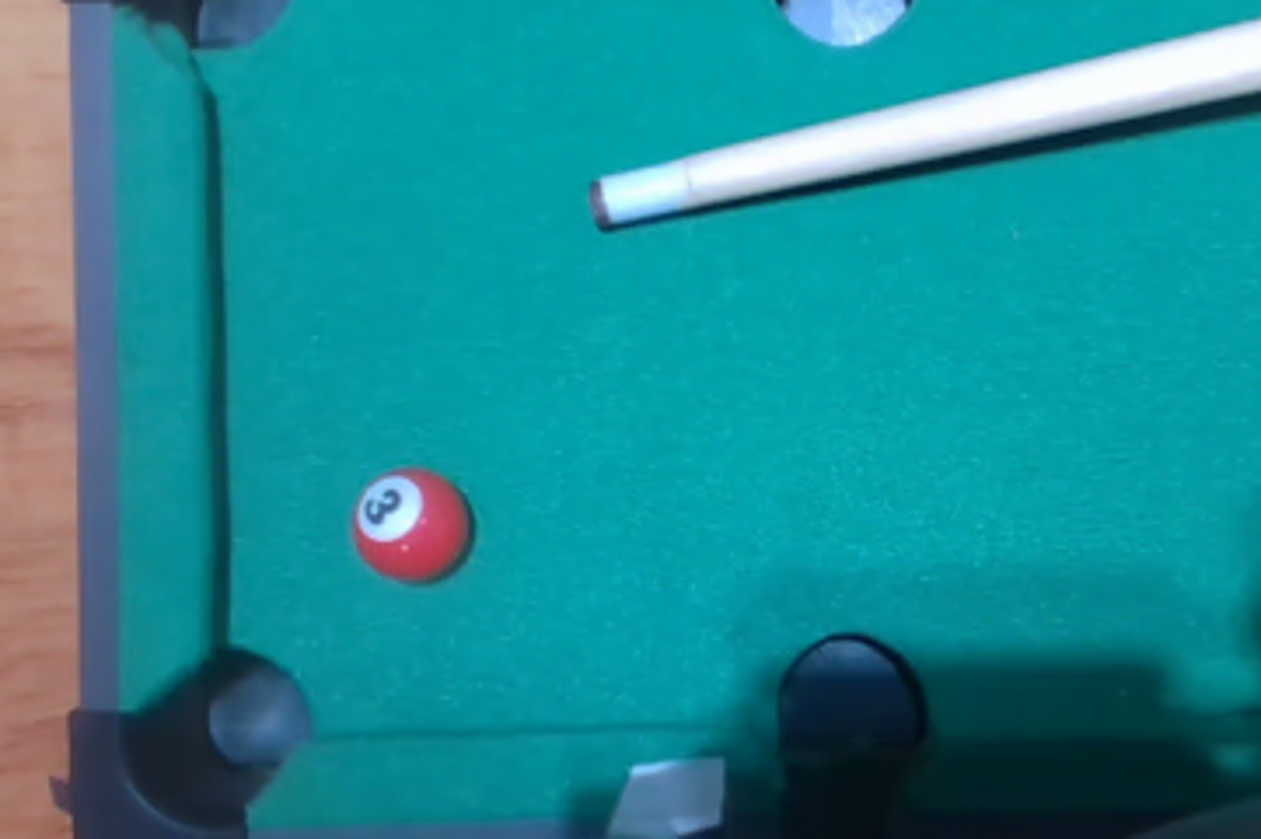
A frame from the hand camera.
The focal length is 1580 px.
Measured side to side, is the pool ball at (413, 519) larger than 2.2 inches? no
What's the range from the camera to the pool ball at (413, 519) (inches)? 13.7 inches
